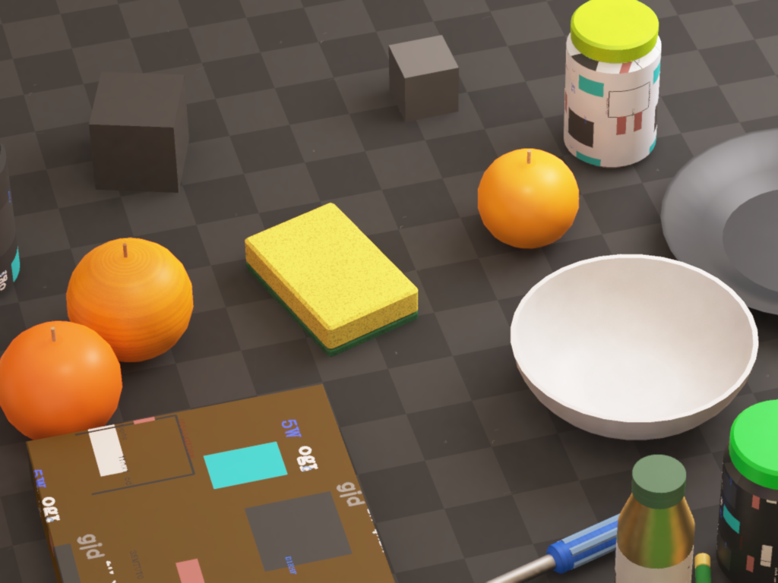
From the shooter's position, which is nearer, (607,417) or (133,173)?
(607,417)

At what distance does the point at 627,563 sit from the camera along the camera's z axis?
1.771m

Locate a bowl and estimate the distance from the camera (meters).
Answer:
(634,345), 2.010 meters

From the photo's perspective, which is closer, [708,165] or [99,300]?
[99,300]

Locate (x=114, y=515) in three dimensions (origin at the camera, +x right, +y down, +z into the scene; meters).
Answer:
(-0.164, 0.133, 1.865)

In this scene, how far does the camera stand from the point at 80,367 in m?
1.914

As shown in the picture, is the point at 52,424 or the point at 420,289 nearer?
the point at 52,424

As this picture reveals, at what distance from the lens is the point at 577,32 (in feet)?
6.857

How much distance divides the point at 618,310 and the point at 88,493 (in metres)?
0.373

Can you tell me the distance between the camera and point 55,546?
6.057ft

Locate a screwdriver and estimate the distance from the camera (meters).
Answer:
[567,553], 1.858 meters

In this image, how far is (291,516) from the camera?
1.862 metres

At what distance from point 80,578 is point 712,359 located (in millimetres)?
436

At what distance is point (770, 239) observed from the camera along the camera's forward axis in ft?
6.845

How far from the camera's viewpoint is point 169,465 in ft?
6.217

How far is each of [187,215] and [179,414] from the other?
229 mm

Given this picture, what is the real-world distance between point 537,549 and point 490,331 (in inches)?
7.72

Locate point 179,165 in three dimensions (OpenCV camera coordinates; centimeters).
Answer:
(-14.3, -8.6, 213.7)

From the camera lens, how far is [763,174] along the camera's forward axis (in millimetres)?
2129
